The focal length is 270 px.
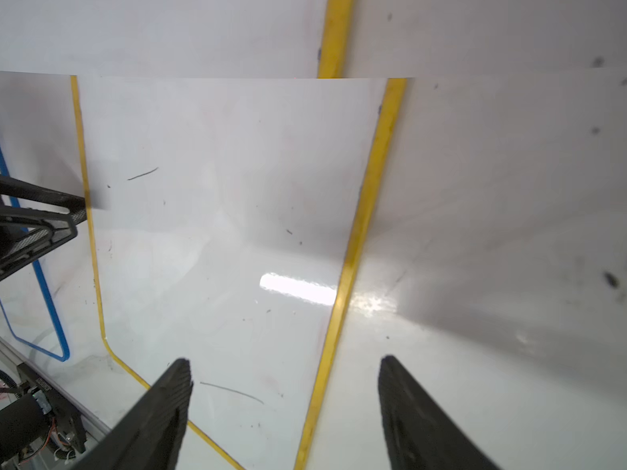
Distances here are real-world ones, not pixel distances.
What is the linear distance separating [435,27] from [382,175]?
1.69 inches

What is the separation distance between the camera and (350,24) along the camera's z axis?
88mm

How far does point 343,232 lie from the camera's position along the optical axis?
0.12 metres

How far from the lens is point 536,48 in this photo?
7.9 cm

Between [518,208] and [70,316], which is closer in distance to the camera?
[518,208]

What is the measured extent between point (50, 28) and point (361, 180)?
18.9 cm

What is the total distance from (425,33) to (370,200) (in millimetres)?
51

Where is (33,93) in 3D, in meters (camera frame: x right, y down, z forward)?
(-0.189, -0.089, 0.157)

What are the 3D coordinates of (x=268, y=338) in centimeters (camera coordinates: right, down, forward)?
(-2.6, 5.4, 15.1)

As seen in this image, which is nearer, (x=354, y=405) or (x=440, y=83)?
(x=440, y=83)

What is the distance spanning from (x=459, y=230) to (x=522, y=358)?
0.05m

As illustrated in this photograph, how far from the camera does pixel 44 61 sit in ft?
0.47

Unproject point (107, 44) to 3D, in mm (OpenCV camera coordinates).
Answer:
(-104, -90, 122)

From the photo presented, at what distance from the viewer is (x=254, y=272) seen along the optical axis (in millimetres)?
139

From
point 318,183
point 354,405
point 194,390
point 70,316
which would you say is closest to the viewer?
point 318,183

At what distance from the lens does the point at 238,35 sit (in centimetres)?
10.0

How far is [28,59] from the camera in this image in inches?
5.78

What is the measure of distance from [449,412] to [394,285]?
0.06 meters

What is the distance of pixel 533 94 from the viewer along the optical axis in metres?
0.08

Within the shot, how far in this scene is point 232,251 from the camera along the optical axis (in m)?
0.14

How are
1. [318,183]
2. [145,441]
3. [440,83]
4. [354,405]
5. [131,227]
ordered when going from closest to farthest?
1. [145,441]
2. [440,83]
3. [318,183]
4. [354,405]
5. [131,227]

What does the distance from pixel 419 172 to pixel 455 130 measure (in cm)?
1.6
